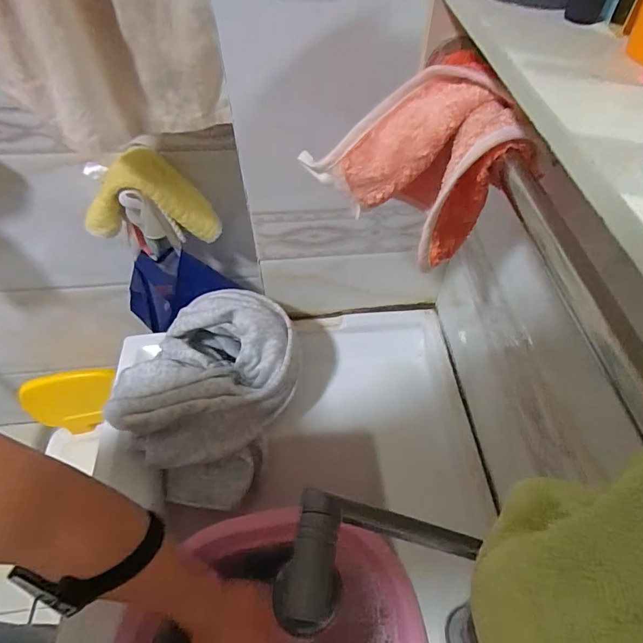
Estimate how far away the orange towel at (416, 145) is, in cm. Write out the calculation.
Endpoints: (356, 210), (513, 99)
Real size ~ 14.0 cm
Size in pixels = sqrt((513 - 356)**2 + (210 - 99)**2) = 192 px
Focal length ~ 430 px
Distance from the camera = focal length * real size / size in pixels = 430 * 14.0 / 192 = 31.4 cm
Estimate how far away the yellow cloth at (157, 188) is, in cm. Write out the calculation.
Endpoints: (84, 222), (221, 222)
Real size ~ 22.5 cm
Size in pixels = 221 - 84 = 137 px
Distance from the camera = focal length * real size / size in pixels = 430 * 22.5 / 137 = 70.6 cm
